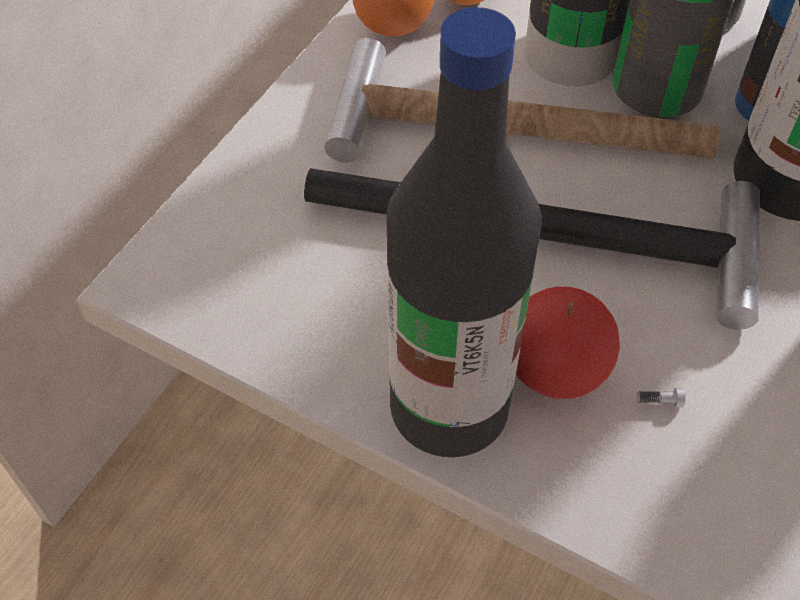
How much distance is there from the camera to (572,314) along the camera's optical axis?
2.020ft

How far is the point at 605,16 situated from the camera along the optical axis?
766 millimetres

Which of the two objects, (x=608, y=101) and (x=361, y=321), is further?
(x=608, y=101)

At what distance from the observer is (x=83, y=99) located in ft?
3.38

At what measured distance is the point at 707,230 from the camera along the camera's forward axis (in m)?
0.71

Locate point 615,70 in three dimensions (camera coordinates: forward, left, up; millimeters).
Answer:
(803, -168, 179)

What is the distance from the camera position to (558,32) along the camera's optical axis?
2.567ft

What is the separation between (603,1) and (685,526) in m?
0.38

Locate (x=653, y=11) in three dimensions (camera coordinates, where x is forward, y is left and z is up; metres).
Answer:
(0.723, -0.178, 0.203)

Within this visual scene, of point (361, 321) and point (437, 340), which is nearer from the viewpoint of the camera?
point (437, 340)

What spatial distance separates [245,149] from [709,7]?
0.35 meters

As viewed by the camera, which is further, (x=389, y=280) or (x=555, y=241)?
(x=555, y=241)

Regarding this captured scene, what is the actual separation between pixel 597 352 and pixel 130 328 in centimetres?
31.0

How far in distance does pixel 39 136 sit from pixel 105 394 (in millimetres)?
421

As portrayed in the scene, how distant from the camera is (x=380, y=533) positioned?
132.4 cm

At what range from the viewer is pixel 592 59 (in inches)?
31.47

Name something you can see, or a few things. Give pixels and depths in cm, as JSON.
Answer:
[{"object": "bottle", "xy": [461, 252], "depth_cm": 47.4}]

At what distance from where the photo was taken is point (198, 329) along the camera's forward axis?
2.257 feet
